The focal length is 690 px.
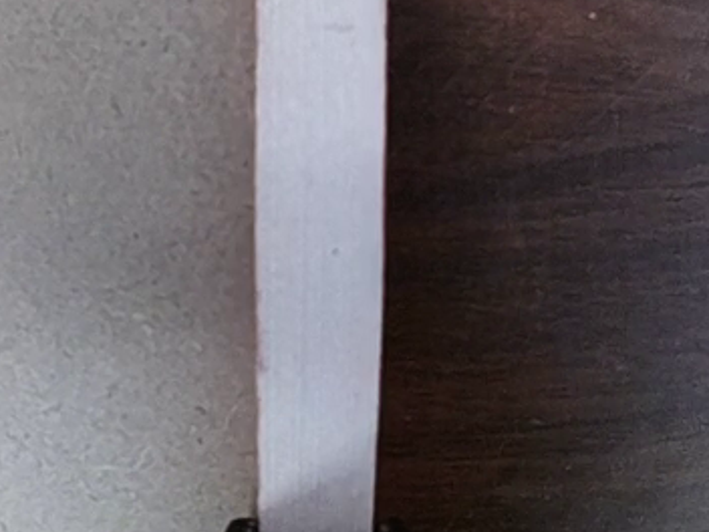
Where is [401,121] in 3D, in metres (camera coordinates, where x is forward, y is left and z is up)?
(0.097, -0.007, 0.021)

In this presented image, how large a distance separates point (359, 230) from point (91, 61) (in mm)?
47

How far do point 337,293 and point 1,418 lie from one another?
6.2 centimetres

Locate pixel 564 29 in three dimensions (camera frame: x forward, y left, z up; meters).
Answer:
(0.094, -0.032, 0.034)

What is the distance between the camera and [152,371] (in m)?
0.100

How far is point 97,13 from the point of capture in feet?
0.293

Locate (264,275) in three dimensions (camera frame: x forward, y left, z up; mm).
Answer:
(83, 11, -1)

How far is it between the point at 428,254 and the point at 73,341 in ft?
0.182

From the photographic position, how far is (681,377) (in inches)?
4.02

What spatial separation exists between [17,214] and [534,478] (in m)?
0.091

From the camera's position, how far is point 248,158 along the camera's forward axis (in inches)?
3.72

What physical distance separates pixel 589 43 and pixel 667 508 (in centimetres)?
7.8

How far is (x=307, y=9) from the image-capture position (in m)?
0.078

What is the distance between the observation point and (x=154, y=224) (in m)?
0.096

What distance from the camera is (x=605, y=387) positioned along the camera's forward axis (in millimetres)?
103

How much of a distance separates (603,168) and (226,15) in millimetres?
60

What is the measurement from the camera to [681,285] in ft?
0.327

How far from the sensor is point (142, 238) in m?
0.096
